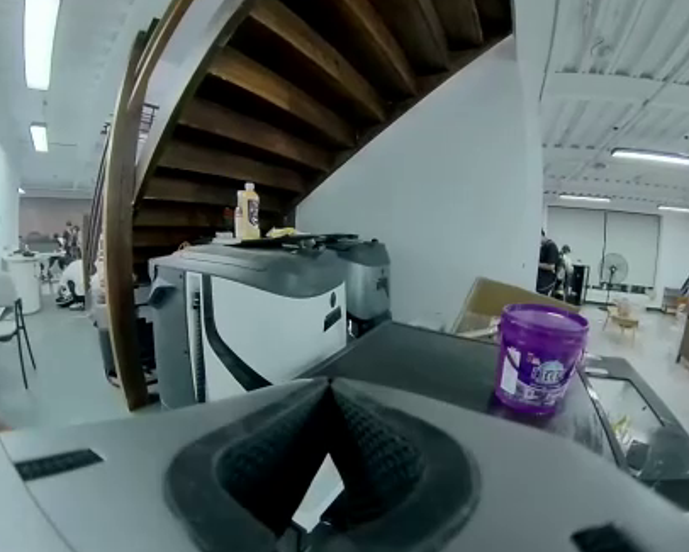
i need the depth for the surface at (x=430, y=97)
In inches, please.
approximately 58.6 inches

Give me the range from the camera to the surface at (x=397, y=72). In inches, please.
approximately 48.0 inches

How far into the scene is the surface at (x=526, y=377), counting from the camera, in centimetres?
approximately 39.9 centimetres

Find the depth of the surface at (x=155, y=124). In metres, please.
approximately 0.967 metres

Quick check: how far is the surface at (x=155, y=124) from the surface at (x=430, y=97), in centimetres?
approximately 169.7 centimetres

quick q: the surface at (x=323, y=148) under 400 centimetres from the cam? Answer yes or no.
yes

